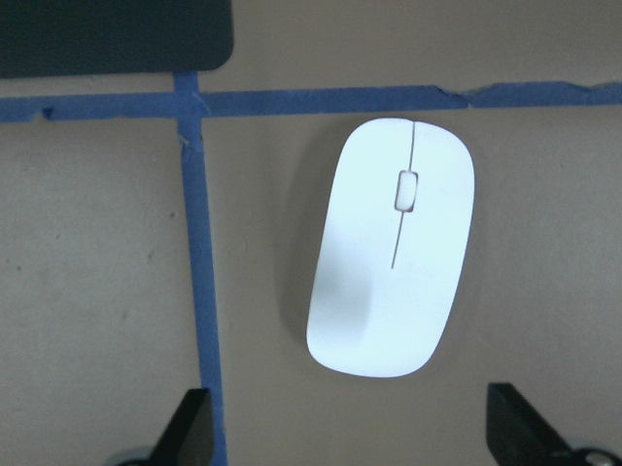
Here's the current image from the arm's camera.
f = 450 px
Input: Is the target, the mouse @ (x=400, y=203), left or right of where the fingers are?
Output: right
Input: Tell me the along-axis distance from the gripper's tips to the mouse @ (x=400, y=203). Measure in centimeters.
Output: ~2.2 cm
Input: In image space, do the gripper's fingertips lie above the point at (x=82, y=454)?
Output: yes
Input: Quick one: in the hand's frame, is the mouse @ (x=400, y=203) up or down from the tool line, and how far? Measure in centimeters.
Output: up: 6.7 cm
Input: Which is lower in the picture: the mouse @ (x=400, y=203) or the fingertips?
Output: the fingertips
